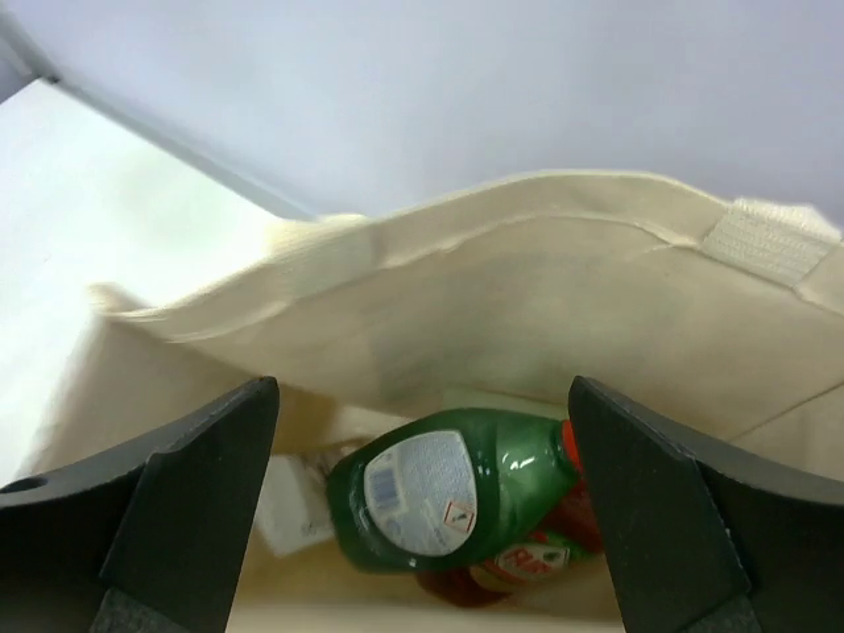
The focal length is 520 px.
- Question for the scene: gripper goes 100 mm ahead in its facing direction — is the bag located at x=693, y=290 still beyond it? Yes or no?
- No
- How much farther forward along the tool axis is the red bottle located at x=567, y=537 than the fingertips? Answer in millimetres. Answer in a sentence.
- Counting only the direction the gripper points, the red bottle located at x=567, y=537 is ahead of the jaw tips by 13 mm.
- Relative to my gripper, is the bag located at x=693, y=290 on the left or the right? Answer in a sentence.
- Aligning the TCP with the bag located at x=693, y=290 requires a shift to the right.
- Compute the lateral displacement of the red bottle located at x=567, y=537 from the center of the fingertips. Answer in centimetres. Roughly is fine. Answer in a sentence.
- The left/right displacement of the red bottle located at x=567, y=537 relative to the tool tip is 8 cm right.
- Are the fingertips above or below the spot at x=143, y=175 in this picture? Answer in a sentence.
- The fingertips appear below the spot at x=143, y=175 in the picture.
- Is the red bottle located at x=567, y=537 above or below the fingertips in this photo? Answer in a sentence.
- In the photo, the red bottle located at x=567, y=537 is below the fingertips.
